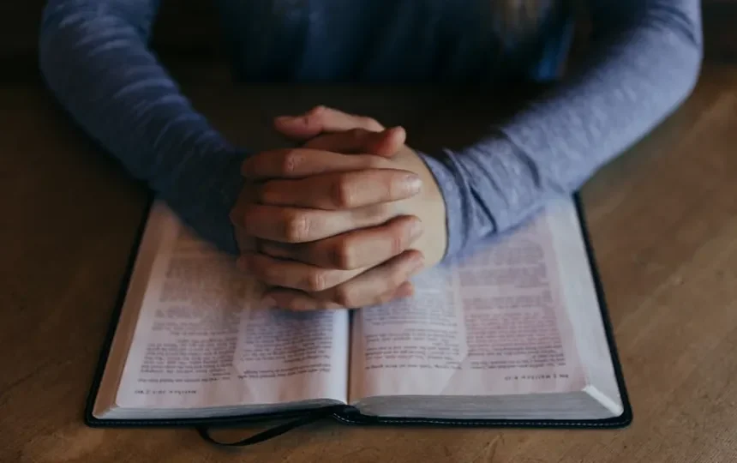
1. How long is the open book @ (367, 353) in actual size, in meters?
0.280 m, roughly.
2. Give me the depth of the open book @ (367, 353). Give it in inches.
It's 23.7 in away.
